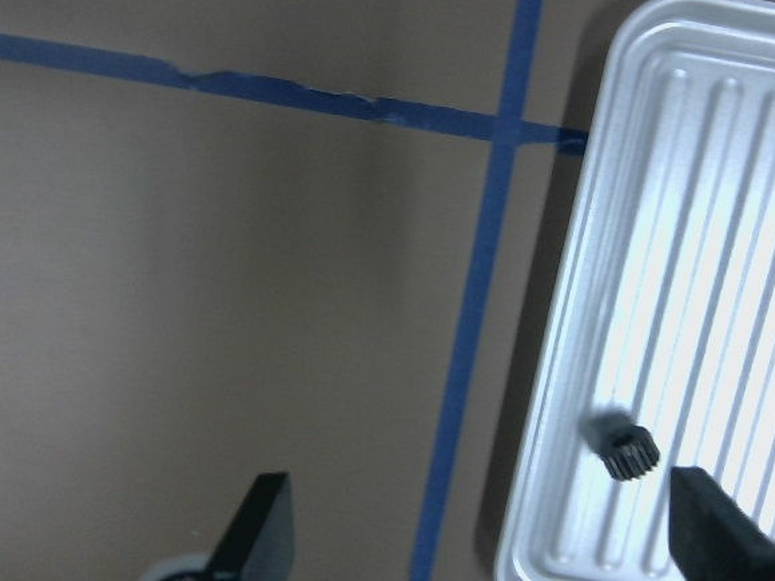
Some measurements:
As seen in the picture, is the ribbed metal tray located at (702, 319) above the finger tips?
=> Yes.
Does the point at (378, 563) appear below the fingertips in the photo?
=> Yes.
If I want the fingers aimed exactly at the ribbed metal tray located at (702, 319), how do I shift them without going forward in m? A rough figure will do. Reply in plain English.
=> The horizontal and vertical correction to target the ribbed metal tray located at (702, 319) is 0.10 m right and 0.02 m up.
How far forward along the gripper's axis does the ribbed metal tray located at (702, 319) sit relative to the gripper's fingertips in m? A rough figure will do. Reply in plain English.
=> Along where the gripper points, the separation between its tips and the ribbed metal tray located at (702, 319) is 0.09 m.
